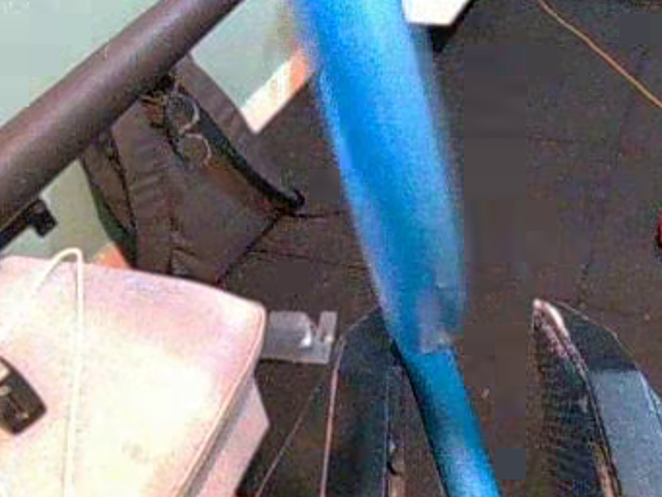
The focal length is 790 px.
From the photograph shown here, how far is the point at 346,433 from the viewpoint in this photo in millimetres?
80

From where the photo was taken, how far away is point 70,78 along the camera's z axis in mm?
192

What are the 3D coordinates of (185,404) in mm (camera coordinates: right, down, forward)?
(-142, 153, 799)

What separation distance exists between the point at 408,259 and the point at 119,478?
0.721m

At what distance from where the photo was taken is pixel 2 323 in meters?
0.898

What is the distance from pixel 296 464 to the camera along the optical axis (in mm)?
79

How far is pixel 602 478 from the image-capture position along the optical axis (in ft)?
0.244

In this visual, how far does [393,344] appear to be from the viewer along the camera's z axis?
0.092 m

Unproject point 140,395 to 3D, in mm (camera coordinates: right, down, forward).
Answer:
(-186, 144, 801)

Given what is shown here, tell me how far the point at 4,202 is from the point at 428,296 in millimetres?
119

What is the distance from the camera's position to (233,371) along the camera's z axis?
2.786ft

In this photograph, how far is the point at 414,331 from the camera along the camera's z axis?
79mm

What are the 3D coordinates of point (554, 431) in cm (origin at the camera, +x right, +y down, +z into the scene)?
(2.7, 2.2, 9.5)

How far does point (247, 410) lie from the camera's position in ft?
3.114
